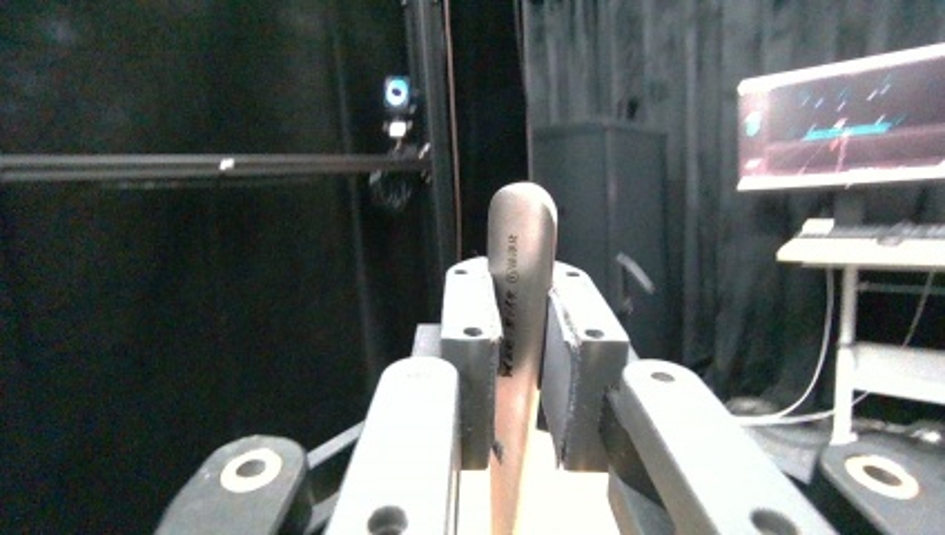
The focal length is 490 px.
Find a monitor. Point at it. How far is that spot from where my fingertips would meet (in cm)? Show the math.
Where the fingertips would meet: pixel (510, 295), depth ≈ 11.2 cm
Monitor: pixel (841, 121), depth ≈ 142.9 cm
Ahead = object depth − fingertip depth = 142.9 − 11.2 = 131.7 cm
Right of the fingertips ≈ 109.1 cm
Down from the fingertips ≈ -44.0 cm
Distance = √(ahead² + right² + down²) = √(131.7² + 109.1² + (-44.0)²) = 176.6 cm
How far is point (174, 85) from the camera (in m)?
1.110
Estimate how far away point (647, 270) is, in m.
1.800
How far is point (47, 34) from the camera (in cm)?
94.4
